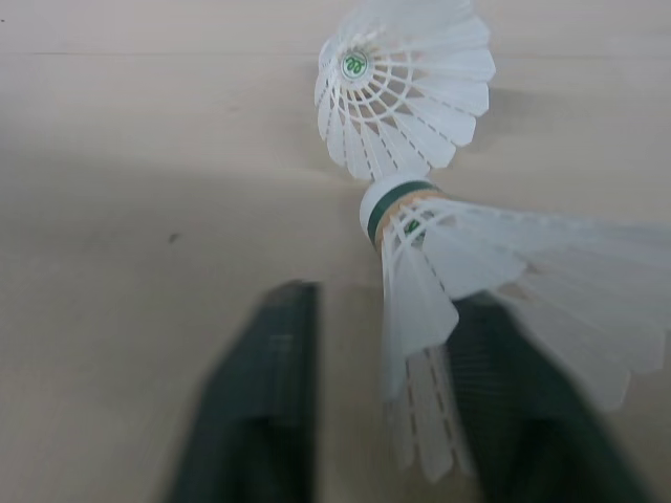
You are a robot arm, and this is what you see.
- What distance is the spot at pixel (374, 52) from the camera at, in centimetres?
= 15.0
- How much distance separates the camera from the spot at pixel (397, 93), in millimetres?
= 149
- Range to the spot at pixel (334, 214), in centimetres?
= 13.7
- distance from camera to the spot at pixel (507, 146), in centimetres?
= 14.6
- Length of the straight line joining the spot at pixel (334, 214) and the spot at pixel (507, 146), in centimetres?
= 6.8
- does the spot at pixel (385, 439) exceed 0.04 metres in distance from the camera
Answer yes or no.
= yes
